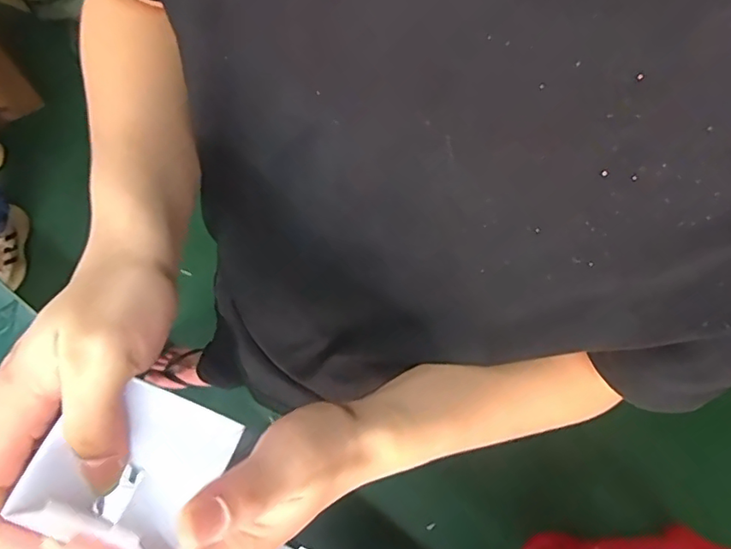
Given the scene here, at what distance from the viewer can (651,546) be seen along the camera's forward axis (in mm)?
1055

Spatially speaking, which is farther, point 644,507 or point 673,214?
point 644,507

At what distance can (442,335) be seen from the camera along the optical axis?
1.126 ft

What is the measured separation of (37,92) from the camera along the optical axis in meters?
1.582

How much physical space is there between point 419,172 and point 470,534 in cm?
119.3

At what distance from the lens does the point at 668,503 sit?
135.5 centimetres

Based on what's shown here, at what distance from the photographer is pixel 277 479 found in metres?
0.225

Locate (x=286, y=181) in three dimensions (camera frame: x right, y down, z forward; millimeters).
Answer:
(-43, -51, 307)

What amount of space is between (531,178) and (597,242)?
0.129 ft

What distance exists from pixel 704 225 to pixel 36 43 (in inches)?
69.88

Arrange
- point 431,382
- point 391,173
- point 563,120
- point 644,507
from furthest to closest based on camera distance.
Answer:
point 644,507 → point 431,382 → point 391,173 → point 563,120

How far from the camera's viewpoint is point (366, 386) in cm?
39.3

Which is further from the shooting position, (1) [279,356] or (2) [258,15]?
(1) [279,356]

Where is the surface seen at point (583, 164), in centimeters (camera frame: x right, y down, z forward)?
(8.1, -4.1, 20.7)

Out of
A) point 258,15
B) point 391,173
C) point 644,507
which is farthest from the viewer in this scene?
point 644,507

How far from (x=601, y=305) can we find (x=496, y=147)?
95 mm

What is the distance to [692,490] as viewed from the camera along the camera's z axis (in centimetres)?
136.1

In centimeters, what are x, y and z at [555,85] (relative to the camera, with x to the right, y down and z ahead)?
(6.5, -6.4, 19.1)

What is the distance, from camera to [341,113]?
0.814ft

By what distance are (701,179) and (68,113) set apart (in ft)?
6.047

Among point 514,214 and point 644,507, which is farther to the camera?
point 644,507

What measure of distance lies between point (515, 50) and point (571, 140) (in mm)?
39

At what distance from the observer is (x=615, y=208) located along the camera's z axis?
0.213m
